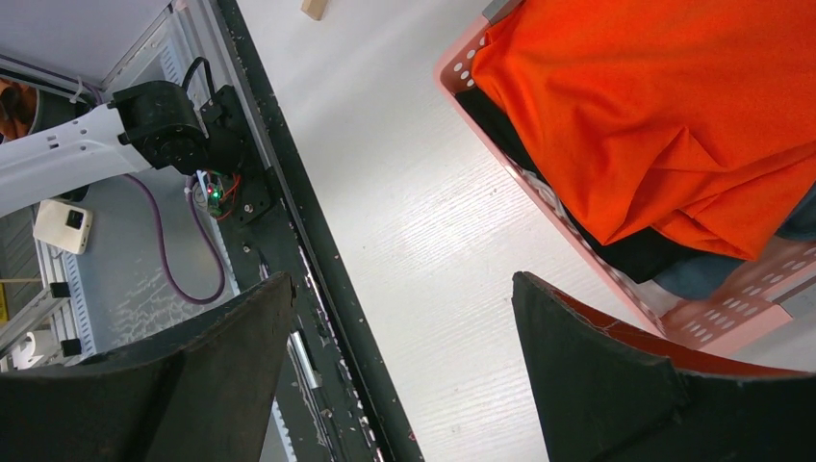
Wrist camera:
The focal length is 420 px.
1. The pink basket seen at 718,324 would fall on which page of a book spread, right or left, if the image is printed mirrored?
left
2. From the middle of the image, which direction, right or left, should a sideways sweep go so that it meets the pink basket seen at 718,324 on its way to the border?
right
